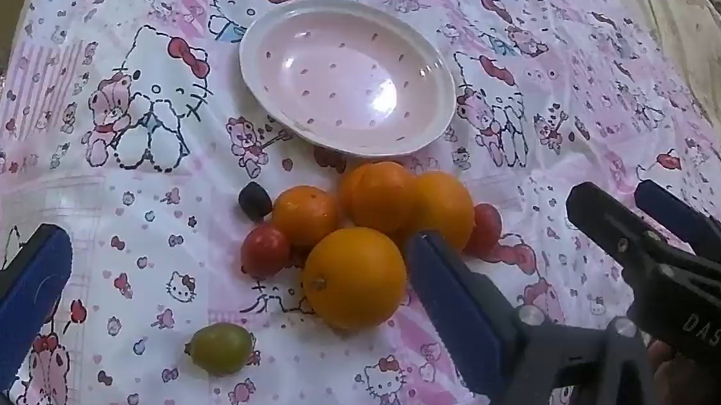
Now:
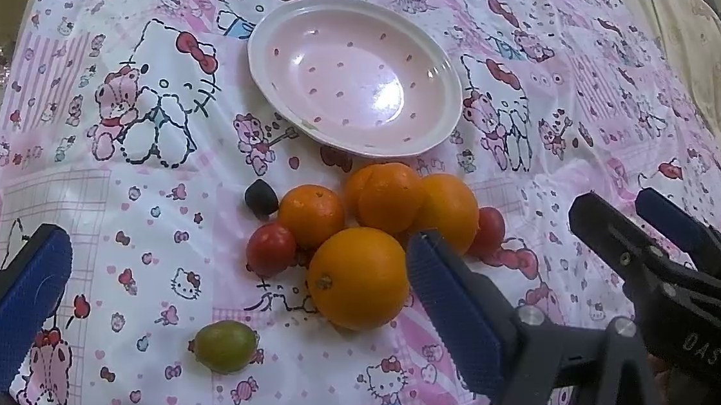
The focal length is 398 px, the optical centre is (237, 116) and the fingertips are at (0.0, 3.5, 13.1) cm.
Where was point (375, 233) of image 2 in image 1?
[369, 232]
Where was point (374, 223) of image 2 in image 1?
[369, 223]
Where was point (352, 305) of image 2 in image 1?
[348, 304]
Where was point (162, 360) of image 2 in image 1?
[158, 363]
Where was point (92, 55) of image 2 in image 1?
[85, 63]
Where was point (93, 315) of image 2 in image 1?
[90, 319]
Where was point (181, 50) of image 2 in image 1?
[173, 55]
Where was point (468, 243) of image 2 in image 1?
[464, 240]
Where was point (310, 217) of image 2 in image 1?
[304, 218]
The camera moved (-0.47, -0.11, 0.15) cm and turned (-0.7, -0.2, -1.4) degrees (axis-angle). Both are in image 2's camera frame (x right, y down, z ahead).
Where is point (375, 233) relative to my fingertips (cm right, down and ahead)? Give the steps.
In image 1: (369, 232)
Lens distortion: small
Corrected for the turn = (369, 232) rotated by (0.7, 0.2, 1.4) degrees = (367, 230)
Shift in x = 367 - 375 = -8 px, too small to triangulate
Depth by eye: about 21.4 cm
Right of the camera: about 8.0 cm
Down from the camera: about 6.8 cm
Offset = (right, down, depth) - fingertips = (8.0, 6.8, 21.4) - (0.0, 3.5, 13.1) = (8.0, 3.3, 8.3) cm
If I closed now, would that point be between the fingertips? no
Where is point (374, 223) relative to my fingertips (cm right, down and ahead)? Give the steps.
In image 1: (369, 223)
Lens distortion: small
Corrected for the turn = (369, 223) rotated by (0.7, 0.2, 1.4) degrees = (368, 221)
Shift in x = 368 - 374 = -6 px, too small to triangulate
Depth by eye: about 22.0 cm
Right of the camera: about 8.2 cm
Down from the camera: about 6.4 cm
Offset = (right, down, depth) - fingertips = (8.2, 6.4, 22.0) - (0.0, 3.5, 13.1) = (8.2, 2.9, 8.9) cm
If I closed now, would that point be between the fingertips? no
